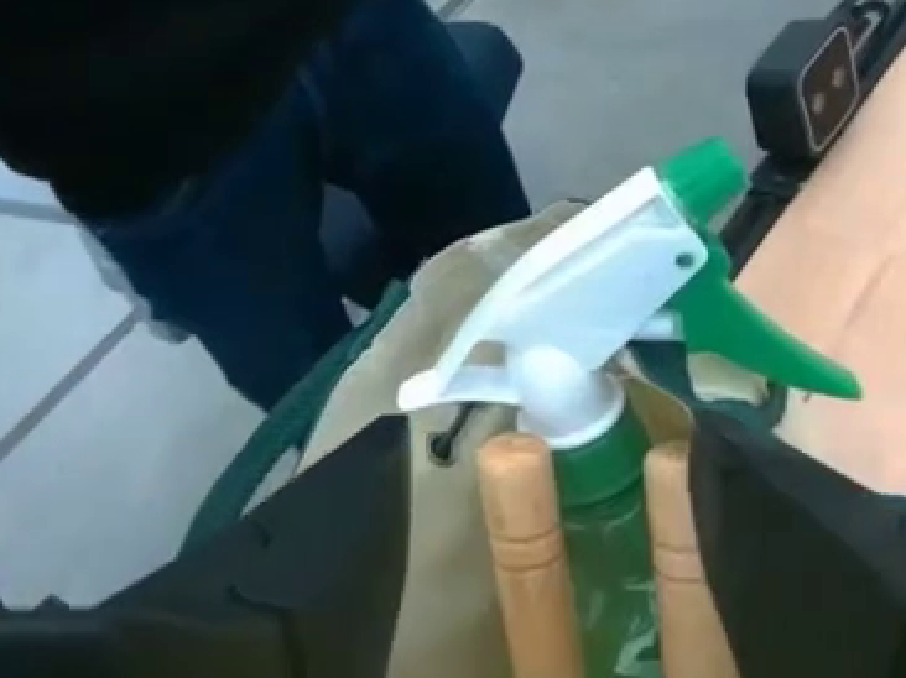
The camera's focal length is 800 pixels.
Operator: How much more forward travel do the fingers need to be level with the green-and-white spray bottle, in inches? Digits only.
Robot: 2.7
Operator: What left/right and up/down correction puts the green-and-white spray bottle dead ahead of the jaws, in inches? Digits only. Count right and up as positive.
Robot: [0.8, 0.0]
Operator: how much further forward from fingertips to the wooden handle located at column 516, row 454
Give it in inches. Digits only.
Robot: 2.2
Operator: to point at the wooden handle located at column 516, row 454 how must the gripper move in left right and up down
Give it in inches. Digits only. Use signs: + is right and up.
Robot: [-0.1, -1.3]
